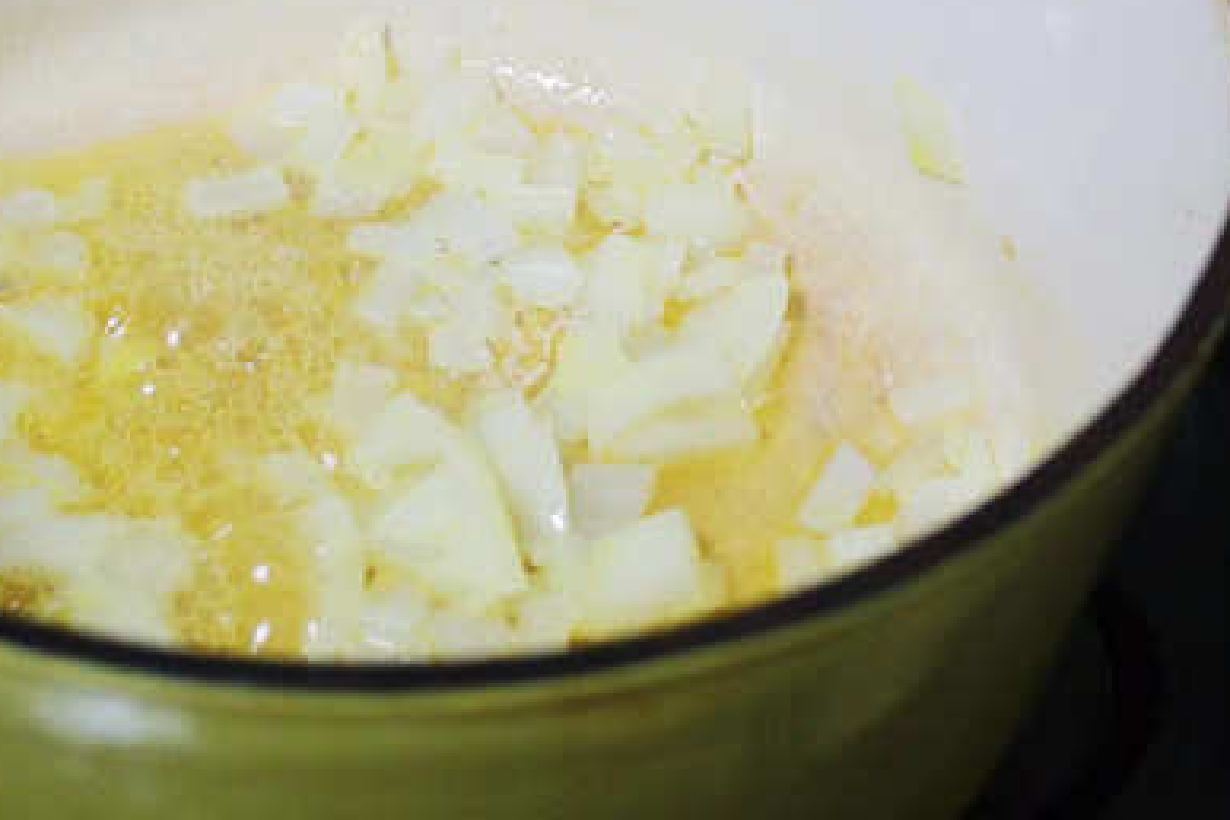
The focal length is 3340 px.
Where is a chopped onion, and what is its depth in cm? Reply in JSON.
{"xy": [526, 468], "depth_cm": 47.7}
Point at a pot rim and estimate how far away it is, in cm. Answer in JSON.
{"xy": [373, 675], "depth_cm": 34.5}
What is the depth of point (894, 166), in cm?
51.5
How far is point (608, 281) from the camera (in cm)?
51.4
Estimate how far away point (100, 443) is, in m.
0.490
